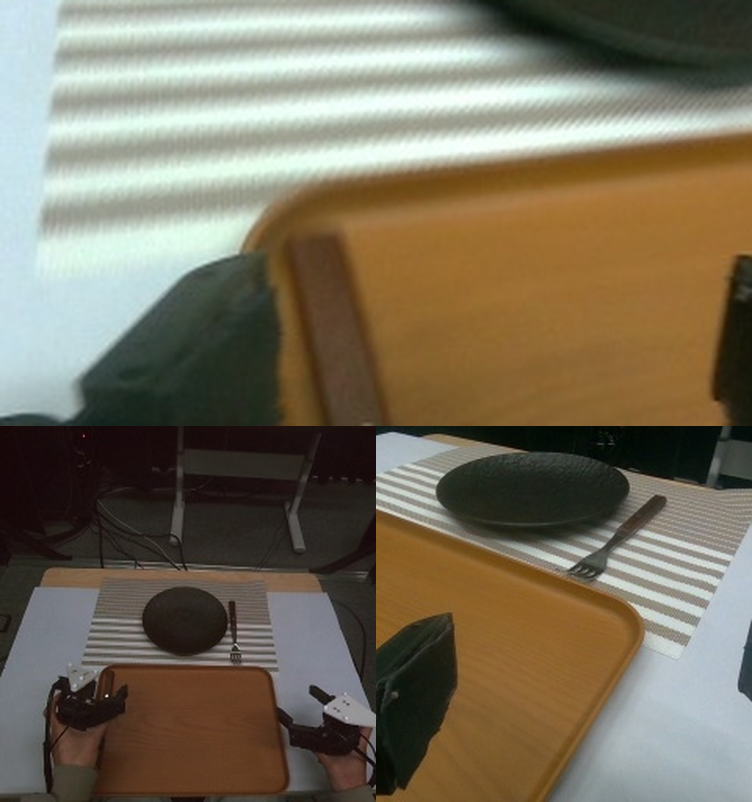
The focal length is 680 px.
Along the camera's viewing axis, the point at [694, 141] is 21 cm out.
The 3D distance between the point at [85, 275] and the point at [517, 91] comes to 15 cm.
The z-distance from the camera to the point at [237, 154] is 21 cm.
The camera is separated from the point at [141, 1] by 26 cm.
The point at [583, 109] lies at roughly 24 cm from the camera.
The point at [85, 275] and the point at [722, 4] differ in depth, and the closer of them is the point at [85, 275].
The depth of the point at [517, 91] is 24 cm.
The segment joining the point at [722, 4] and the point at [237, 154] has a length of 20 cm.
